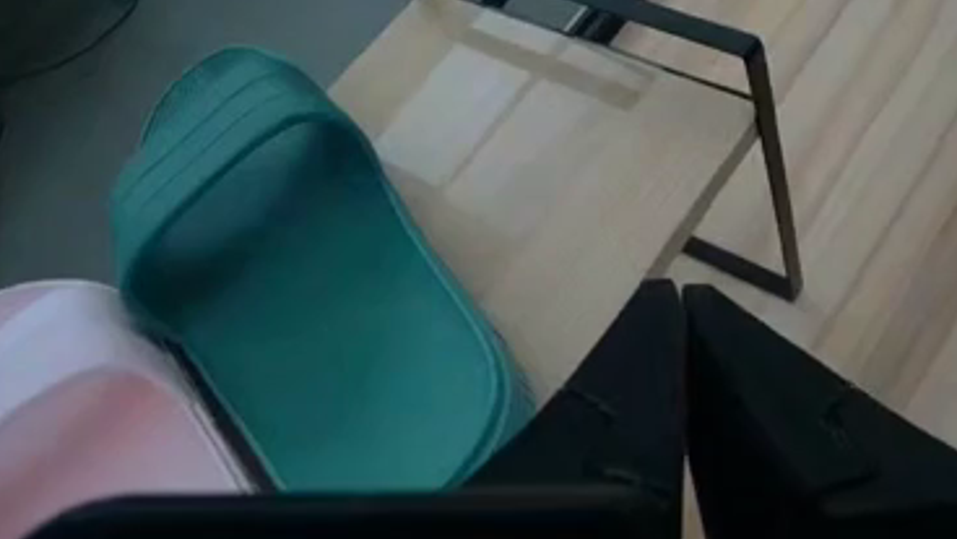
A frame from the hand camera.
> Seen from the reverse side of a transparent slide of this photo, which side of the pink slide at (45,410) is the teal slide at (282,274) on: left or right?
left
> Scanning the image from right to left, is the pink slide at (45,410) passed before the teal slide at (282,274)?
no
